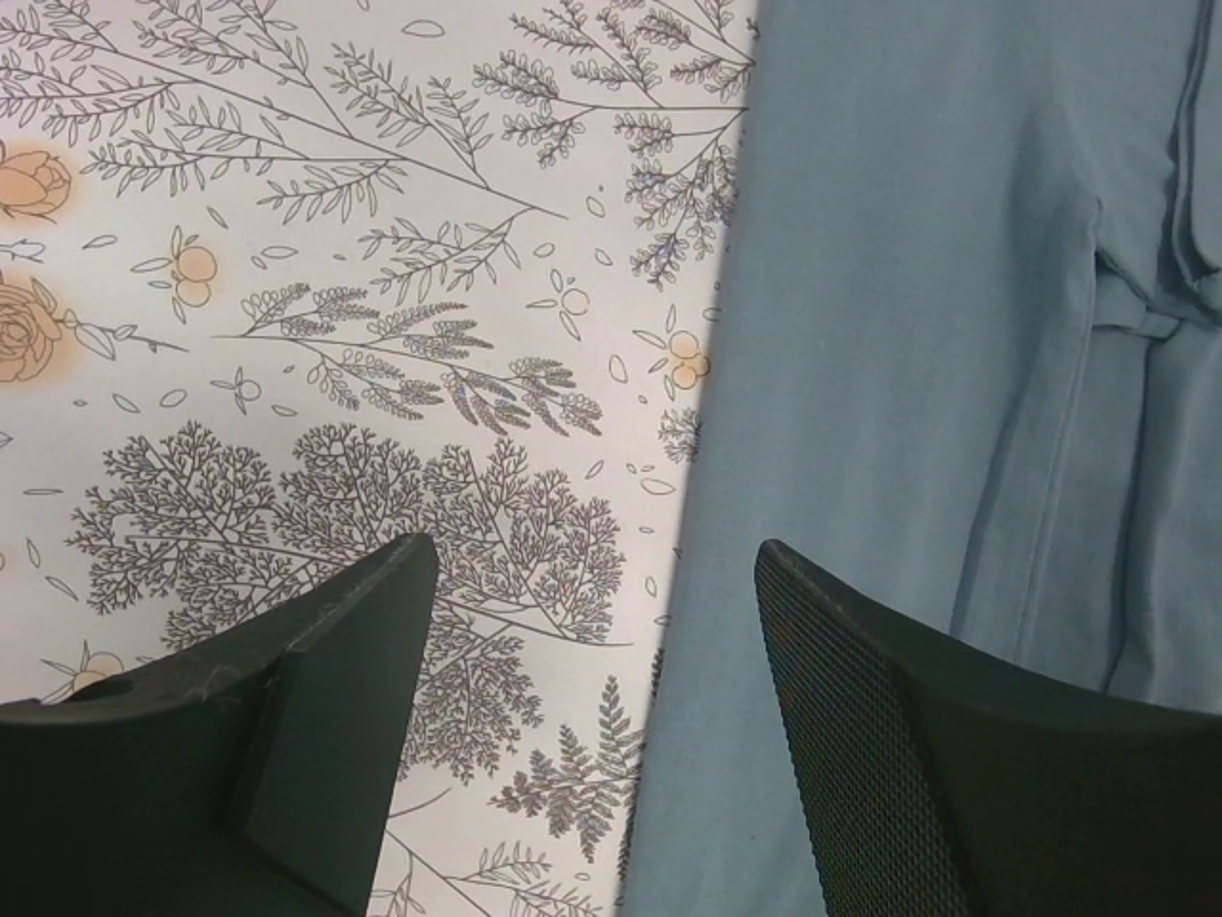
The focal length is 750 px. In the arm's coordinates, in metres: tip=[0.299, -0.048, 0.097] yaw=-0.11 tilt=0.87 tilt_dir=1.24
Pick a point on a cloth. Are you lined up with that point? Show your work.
Cloth: at (961, 396)
Spot straight below the gripper: (526, 515)
Gap right in the picture ≈ 0.150 m
Gap up in the picture ≈ 0.038 m
Picture right, in the arm's axes = (cos(yaw), sin(yaw)) = (cos(-0.11), sin(-0.11)) = (0.994, -0.110)
Picture up, in the arm's axes = (-sin(yaw), cos(yaw)) = (0.110, 0.994)
Move = gap right · picture right + gap up · picture up = 0.150 · (0.994, -0.110) + 0.038 · (0.110, 0.994) = (0.153, 0.021) m
Target = tip + move = (0.299, -0.048) + (0.153, 0.021) = (0.452, -0.027) m
Length of the move = √(0.153² + 0.021²) = 0.154 m
Lined up (within 0.02 m)? 0.154 ≥ 0.02, so no
